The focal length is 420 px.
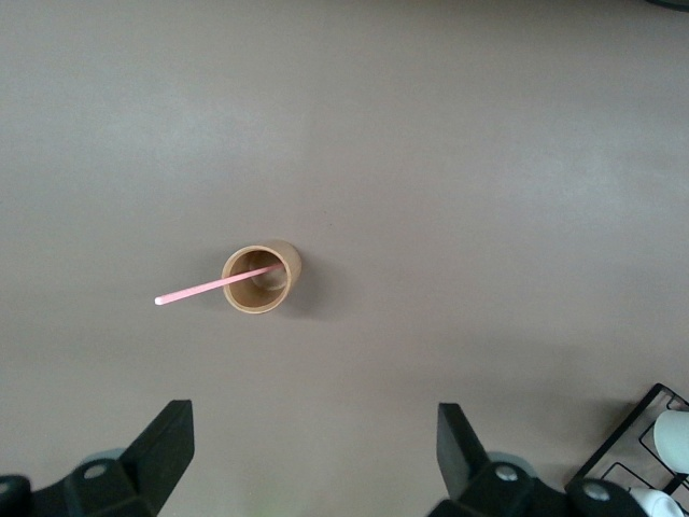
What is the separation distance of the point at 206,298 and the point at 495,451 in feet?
1.66

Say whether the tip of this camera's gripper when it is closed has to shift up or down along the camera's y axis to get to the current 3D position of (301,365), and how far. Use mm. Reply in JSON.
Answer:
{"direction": "down", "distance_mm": 100}

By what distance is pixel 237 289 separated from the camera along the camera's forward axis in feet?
1.73

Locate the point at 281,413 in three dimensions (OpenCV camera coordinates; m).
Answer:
(-0.101, 0.235, 0.640)

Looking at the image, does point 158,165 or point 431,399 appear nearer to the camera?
point 158,165

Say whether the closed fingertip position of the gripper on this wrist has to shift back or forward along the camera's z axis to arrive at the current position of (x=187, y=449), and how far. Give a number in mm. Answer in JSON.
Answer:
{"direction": "back", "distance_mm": 19}

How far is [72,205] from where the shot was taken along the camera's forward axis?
600 mm

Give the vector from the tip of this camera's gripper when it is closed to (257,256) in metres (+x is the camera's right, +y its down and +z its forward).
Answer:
(-0.108, -0.064, 0.393)

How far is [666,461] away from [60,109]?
0.98 m

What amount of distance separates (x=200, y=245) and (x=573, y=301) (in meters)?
0.56

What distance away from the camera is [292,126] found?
1.924ft

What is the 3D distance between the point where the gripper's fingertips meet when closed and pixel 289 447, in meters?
0.54

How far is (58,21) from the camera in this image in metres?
0.57

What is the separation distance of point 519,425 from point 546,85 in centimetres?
50.6

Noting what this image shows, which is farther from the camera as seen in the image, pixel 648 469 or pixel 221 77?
pixel 648 469

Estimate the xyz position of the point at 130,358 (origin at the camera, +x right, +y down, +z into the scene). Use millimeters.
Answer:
(-329, 149, 629)

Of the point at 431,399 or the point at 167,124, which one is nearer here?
the point at 167,124

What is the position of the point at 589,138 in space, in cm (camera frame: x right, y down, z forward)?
(34.5, -17.4, 58.9)

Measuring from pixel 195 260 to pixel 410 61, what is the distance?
417 millimetres

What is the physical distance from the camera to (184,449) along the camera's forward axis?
5.62 inches

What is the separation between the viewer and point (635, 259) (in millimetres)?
610

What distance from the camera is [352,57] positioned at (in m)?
0.57

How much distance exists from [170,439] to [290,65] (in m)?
0.55

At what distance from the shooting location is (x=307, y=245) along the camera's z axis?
1.993 feet

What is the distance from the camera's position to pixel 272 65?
1.891 feet
